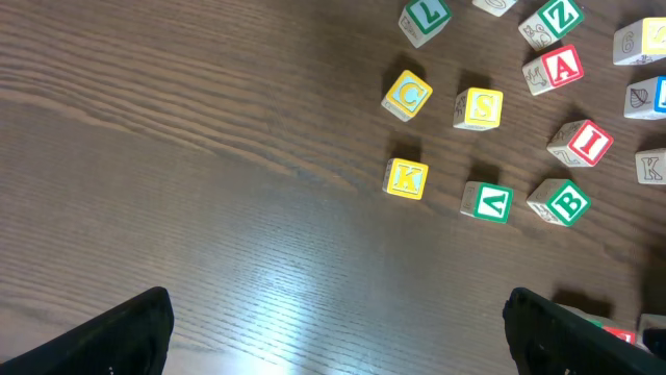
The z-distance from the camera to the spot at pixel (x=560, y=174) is 31.5 centimeters.
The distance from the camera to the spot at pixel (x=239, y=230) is 31.8 centimeters.
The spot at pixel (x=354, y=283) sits 32.1 centimeters from the camera.
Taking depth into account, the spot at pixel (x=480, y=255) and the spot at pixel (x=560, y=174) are 10.7 centimeters apart.
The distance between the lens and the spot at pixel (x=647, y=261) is 31.9 centimeters.
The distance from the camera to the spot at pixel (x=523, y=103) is 31.2 centimeters.
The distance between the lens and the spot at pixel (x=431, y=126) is 31.3 centimeters.
